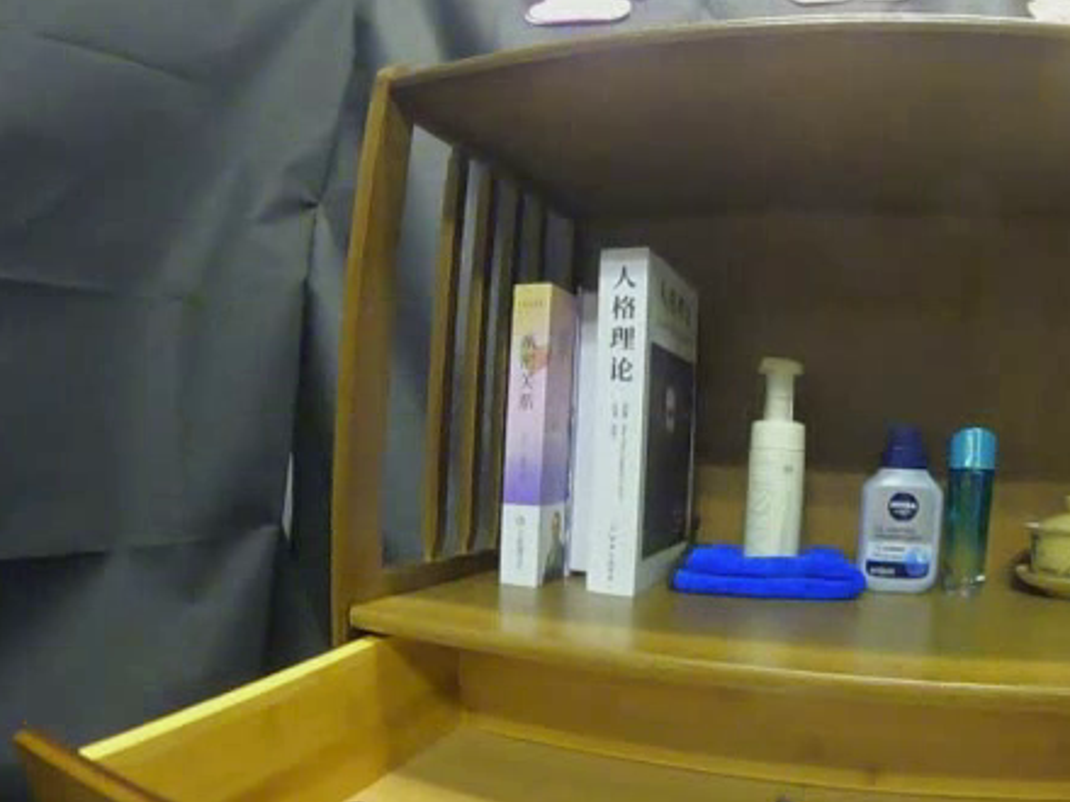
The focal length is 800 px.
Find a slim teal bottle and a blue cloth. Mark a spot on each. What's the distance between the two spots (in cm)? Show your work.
Slim teal bottle: pixel (966, 540), depth ~ 55.9 cm
Blue cloth: pixel (718, 572), depth ~ 54.4 cm
Gap across the image ~ 19.9 cm
Depth gap = 55.9 - 54.4 = 1.5 cm
Distance = sqrt(gap across the image**2 + depth gap**2) = sqrt(19.9**2 + 1.5**2) = 20.0 cm
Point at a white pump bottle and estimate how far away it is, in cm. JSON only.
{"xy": [781, 438], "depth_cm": 59.3}
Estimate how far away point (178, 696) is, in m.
0.854
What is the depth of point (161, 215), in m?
0.862
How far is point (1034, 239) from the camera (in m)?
0.611
